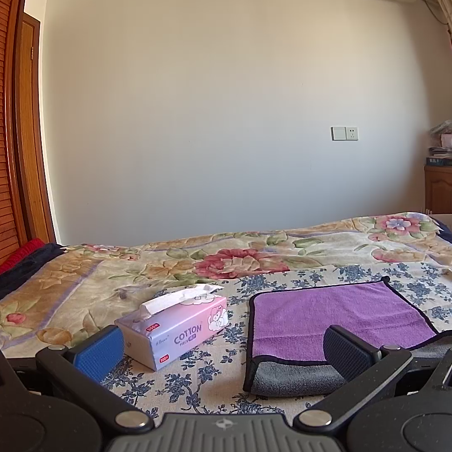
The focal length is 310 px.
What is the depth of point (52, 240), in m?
1.857
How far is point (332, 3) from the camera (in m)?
1.450
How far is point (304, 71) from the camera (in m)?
1.612
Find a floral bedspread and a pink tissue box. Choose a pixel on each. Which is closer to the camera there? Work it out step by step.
Floral bedspread: pixel (89, 286), depth ≈ 75.9 cm
Pink tissue box: pixel (159, 338), depth ≈ 39.0 cm
Comparison: 39.0 < 75.9
Answer: pink tissue box
